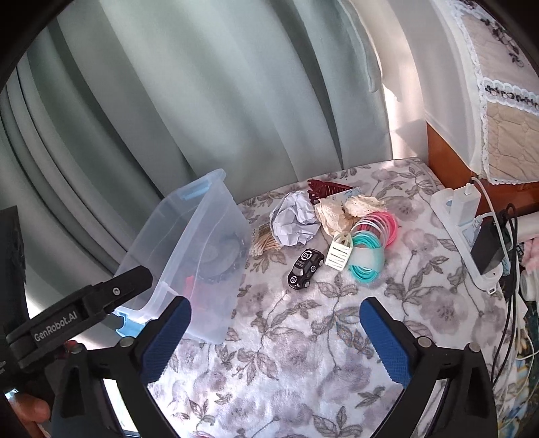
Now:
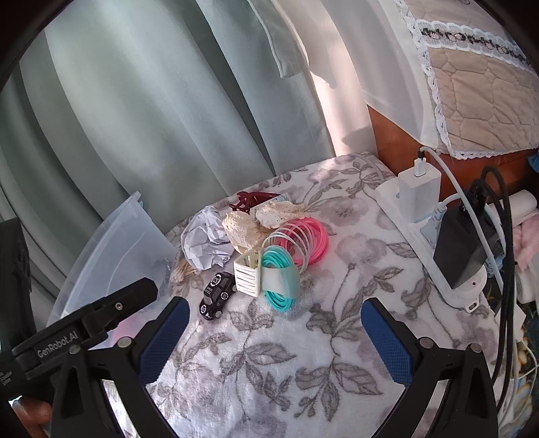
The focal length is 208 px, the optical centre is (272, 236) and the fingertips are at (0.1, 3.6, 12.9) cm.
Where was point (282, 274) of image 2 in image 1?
[374, 253]
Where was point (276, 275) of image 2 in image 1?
[367, 253]
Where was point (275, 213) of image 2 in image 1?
[364, 205]
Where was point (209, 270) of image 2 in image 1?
[292, 246]
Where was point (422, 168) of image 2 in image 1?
[470, 190]
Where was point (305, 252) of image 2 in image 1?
[385, 238]
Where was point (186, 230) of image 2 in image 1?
[276, 210]
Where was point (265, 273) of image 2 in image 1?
[355, 251]
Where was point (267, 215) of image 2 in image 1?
[357, 206]
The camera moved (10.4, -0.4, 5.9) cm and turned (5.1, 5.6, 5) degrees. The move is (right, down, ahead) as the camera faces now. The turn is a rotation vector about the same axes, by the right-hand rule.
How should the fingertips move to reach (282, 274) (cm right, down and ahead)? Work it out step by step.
Same point in image 1: (374, 253)
Lens distortion: too large to triangulate
Estimated depth ≈ 20.8 cm
Right of the camera = (x − centre x) × depth / focal length = (282 − 272) × 20.8 / 208 = 1.0 cm
Down from the camera = (y − centre y) × depth / focal length = (274 − 236) × 20.8 / 208 = 3.8 cm
Offset = (right, down, depth) − fingertips = (1.0, 3.8, 20.8) − (0.1, 3.6, 12.9) = (0.9, 0.2, 7.9) cm
Between the fingers? no
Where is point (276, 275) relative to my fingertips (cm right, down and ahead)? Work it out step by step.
Same point in image 1: (367, 253)
Lens distortion: too large to triangulate
Estimated depth ≈ 21.7 cm
Right of the camera = (x − centre x) × depth / focal length = (276 − 272) × 21.7 / 208 = 0.4 cm
Down from the camera = (y − centre y) × depth / focal length = (275 − 236) × 21.7 / 208 = 4.1 cm
Offset = (right, down, depth) − fingertips = (0.4, 4.1, 21.7) − (0.1, 3.6, 12.9) = (0.3, 0.5, 8.8) cm
Between the fingers? no
